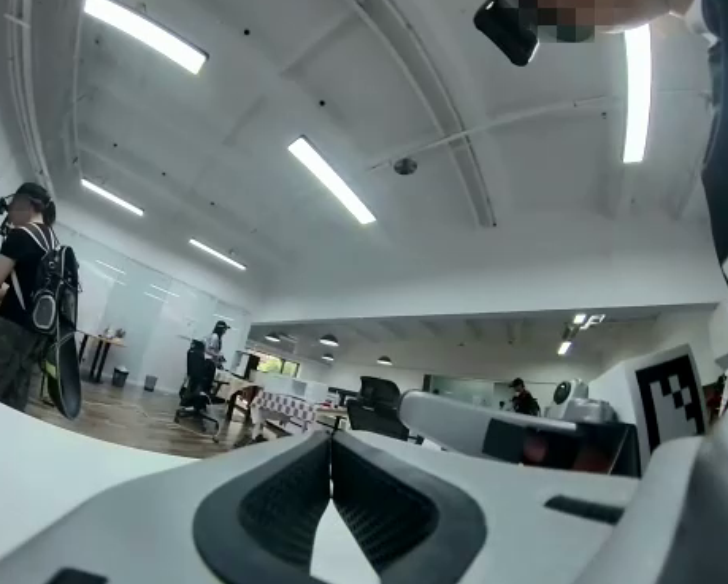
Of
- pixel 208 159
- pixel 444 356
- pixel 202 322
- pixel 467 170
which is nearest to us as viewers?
pixel 467 170

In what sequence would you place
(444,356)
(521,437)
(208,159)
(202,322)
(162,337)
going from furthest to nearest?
1. (444,356)
2. (202,322)
3. (162,337)
4. (208,159)
5. (521,437)

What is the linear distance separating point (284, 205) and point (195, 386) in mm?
3256

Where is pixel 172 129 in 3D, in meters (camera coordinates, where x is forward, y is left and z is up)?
(2.518, 2.656, 2.480)

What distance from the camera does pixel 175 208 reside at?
13.195 feet

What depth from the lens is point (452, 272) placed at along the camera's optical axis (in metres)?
3.411

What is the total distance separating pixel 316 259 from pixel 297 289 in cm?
79.6

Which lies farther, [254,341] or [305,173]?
[254,341]

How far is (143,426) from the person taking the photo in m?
1.800

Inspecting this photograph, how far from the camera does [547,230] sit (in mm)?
2819

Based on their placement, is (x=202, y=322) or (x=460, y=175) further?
(x=202, y=322)

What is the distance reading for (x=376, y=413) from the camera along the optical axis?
143.8 centimetres

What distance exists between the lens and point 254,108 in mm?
2380

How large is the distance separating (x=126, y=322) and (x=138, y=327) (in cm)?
27.3

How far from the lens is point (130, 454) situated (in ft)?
0.941

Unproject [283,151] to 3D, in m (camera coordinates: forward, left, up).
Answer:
(2.980, 1.052, 1.960)

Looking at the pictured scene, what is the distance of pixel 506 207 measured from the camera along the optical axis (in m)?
3.017

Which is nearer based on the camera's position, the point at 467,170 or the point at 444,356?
the point at 467,170

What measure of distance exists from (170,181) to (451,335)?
671.5cm

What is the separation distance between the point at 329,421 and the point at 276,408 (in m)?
1.138

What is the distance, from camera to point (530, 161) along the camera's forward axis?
2.354 metres

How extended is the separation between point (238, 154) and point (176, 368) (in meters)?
4.362

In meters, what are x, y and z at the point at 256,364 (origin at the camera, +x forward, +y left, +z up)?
(3.955, 1.957, -1.305)
